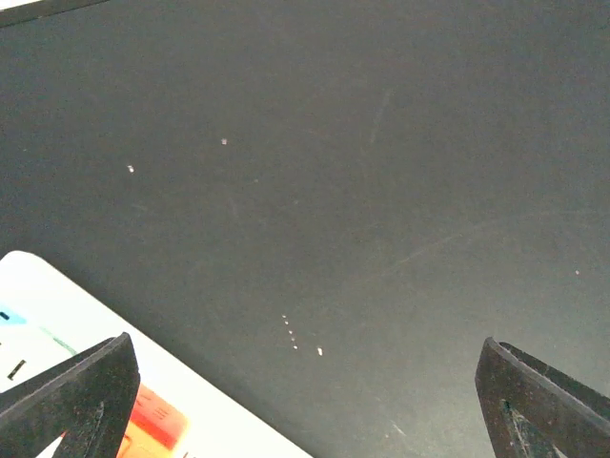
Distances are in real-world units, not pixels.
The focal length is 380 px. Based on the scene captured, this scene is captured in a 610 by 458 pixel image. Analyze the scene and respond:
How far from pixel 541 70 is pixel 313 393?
41.3 cm

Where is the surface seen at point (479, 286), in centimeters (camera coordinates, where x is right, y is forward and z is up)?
(15.8, 33.7, -5.0)

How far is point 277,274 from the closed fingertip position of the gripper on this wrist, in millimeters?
227

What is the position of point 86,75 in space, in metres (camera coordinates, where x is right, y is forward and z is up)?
(-0.207, 0.349, 0.147)

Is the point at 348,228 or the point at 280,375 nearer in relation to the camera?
the point at 280,375

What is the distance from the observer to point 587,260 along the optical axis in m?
0.355

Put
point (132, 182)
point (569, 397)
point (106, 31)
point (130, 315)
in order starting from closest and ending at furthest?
point (569, 397) → point (130, 315) → point (132, 182) → point (106, 31)

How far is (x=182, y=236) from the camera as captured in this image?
32.1cm

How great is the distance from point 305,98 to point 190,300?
0.218 metres

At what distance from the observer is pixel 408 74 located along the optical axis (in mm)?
386

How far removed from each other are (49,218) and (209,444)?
0.745 feet

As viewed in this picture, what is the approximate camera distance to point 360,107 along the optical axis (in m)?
0.371

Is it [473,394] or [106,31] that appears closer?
[473,394]

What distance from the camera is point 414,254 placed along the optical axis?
0.338 meters

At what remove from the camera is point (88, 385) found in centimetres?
7.5

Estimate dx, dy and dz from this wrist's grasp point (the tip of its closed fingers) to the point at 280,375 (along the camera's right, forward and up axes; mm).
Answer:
(-21, 205, -83)

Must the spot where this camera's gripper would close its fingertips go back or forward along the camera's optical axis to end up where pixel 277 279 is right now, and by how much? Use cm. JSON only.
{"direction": "forward", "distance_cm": 22.4}

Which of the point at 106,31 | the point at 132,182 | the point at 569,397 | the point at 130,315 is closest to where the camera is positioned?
the point at 569,397

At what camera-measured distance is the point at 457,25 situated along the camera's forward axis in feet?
1.345

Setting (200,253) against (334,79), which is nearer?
(200,253)

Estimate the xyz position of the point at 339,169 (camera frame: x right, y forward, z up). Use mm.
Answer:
(32, 351, 59)

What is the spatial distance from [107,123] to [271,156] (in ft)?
0.502

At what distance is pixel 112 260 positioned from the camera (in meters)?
0.310

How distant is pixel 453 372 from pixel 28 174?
0.404 m

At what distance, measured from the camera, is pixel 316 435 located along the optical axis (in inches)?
11.53

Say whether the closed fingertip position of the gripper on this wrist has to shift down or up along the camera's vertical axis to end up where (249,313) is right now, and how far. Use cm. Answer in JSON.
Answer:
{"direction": "down", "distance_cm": 3.5}

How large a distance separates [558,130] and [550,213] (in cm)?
9.5
